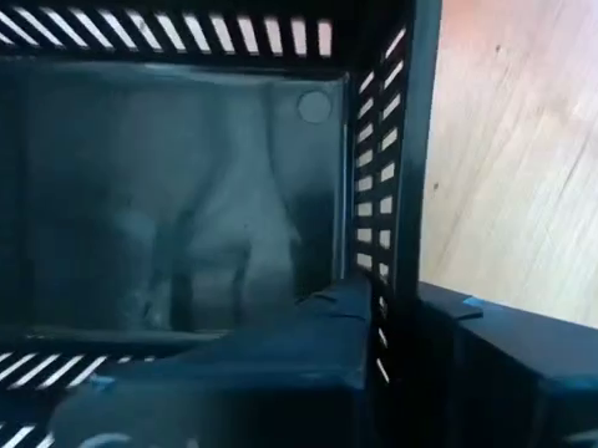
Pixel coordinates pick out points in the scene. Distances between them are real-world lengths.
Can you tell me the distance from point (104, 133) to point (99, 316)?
62 mm

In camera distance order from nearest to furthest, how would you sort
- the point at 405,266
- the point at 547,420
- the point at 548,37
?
the point at 547,420
the point at 405,266
the point at 548,37

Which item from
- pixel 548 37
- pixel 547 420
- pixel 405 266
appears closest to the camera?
pixel 547 420

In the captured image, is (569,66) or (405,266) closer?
(405,266)

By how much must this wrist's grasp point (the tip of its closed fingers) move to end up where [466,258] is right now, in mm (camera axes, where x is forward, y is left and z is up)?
(23, -36, 8)

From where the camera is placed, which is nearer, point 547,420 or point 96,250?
point 547,420

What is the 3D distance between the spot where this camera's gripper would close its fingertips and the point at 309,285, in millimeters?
33

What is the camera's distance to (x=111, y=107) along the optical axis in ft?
0.462

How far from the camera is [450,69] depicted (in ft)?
0.425

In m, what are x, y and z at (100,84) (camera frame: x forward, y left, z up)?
(0.141, 0.066, 0.047)

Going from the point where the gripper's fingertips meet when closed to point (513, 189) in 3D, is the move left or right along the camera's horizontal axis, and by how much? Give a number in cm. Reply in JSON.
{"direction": "right", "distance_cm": 5.2}

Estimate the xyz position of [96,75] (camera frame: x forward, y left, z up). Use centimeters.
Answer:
(14.1, 6.7, 5.0)

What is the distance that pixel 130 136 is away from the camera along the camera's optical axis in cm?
14.1

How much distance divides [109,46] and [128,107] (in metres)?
0.019

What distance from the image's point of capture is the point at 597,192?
0.423 ft

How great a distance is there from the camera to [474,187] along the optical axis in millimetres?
130

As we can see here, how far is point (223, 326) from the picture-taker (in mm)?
139

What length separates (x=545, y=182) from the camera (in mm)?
129

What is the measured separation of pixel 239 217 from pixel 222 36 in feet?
0.188

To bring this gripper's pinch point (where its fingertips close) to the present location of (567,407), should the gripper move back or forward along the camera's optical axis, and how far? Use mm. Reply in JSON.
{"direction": "back", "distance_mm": 76}

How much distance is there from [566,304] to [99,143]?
0.554 feet

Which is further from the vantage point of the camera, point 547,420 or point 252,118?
point 252,118

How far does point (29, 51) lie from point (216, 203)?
0.079 meters

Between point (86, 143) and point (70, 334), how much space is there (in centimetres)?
6.6

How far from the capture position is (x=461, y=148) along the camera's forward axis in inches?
5.11

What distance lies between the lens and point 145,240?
0.467 ft

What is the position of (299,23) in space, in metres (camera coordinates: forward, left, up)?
(0.117, 0.000, 0.058)
